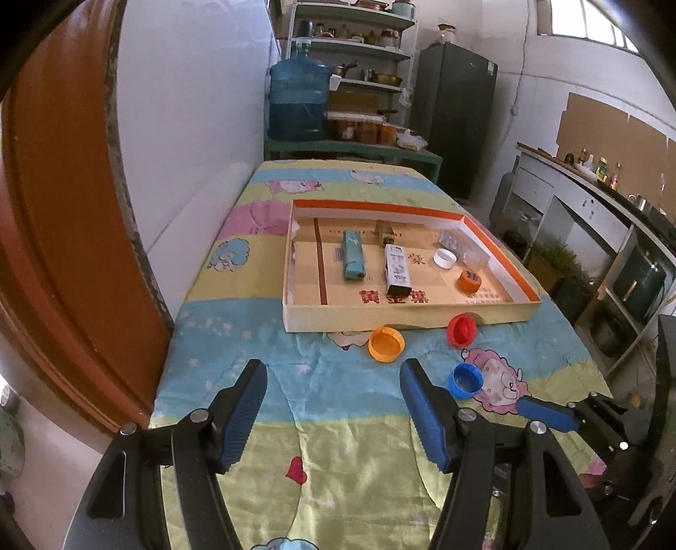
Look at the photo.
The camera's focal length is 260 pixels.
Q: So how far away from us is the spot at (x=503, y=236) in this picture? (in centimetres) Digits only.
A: 141
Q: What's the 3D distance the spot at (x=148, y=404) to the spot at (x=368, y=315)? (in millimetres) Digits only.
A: 201
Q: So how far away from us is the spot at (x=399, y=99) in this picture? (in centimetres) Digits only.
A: 166
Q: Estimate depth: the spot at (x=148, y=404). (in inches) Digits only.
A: 6
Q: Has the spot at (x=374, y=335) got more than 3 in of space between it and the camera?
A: Yes.
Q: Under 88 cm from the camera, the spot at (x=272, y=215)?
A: Yes.
